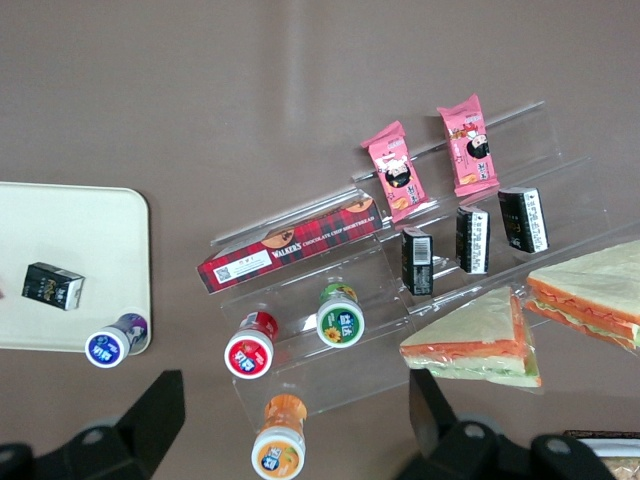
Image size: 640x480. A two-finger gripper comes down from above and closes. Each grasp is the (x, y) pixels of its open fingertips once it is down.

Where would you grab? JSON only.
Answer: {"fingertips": [[430, 149], [488, 122]]}

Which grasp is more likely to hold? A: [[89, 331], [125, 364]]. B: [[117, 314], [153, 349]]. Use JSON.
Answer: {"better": "A", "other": "slips"}

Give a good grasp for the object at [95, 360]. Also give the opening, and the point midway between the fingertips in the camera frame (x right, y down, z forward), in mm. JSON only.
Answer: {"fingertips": [[99, 321], [133, 359]], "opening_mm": 74, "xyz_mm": [-305, 147, 561]}

